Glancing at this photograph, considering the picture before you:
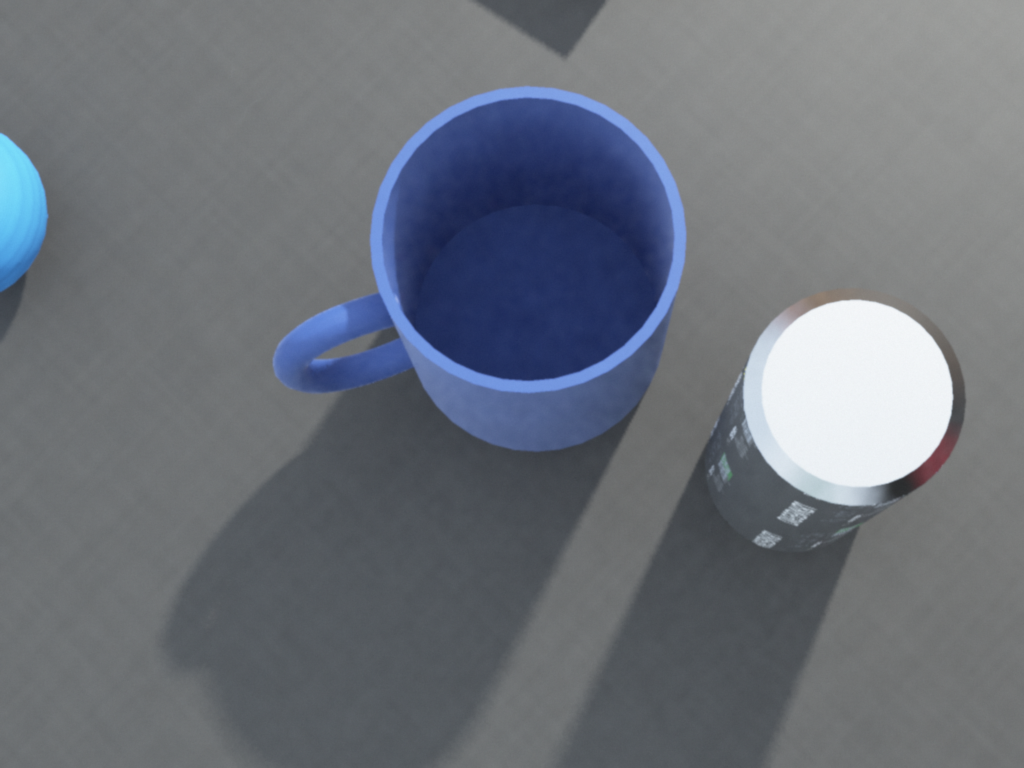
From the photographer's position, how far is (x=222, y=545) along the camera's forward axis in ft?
1.821

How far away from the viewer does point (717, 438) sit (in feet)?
1.646

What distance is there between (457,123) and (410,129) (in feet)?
0.349

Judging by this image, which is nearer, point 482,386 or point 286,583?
point 482,386

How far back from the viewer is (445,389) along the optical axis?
493mm

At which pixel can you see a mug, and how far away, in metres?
(514,271), 0.563 metres

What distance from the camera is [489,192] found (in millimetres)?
545

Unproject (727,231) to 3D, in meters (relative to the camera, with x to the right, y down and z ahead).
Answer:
(0.069, -0.049, 0.568)

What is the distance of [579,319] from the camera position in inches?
22.05

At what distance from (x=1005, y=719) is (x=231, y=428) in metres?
0.255

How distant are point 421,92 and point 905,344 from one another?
0.711 ft

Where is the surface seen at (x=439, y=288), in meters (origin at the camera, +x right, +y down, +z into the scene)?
(-0.023, -0.030, 0.563)

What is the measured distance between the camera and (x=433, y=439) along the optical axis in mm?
559

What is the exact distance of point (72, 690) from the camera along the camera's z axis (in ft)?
1.799

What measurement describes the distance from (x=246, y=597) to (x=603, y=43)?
21.2 cm

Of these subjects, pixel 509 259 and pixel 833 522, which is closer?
pixel 833 522

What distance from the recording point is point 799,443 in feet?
1.377

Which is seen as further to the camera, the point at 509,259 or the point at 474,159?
the point at 509,259
